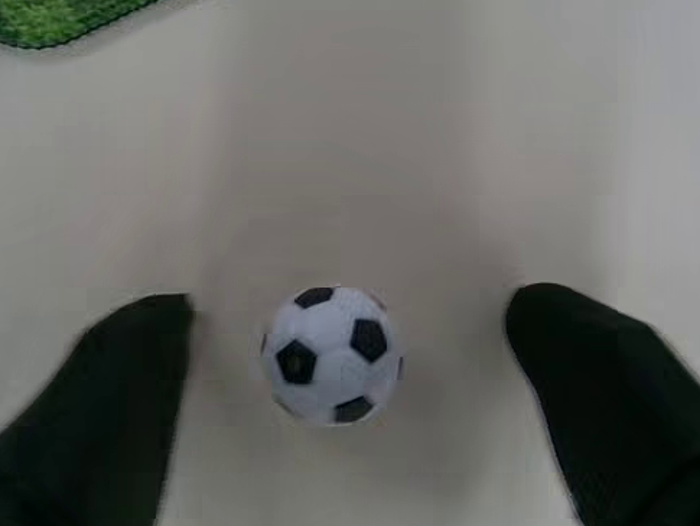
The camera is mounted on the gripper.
1. Depth of the ball at (331, 354) from the viewer (centimeters)? Answer in a sentence.
The estimated depth of the ball at (331, 354) from the camera is 8.7 cm.
2. Let me know the depth of the spot at (521, 305). Answer in centimeters. Answer in a sentence.
In this image, the depth of the spot at (521, 305) is roughly 9.5 cm.
3. Taking 7.9 cm as the threshold, is the spot at (155, 88) beyond it from the camera?
Yes
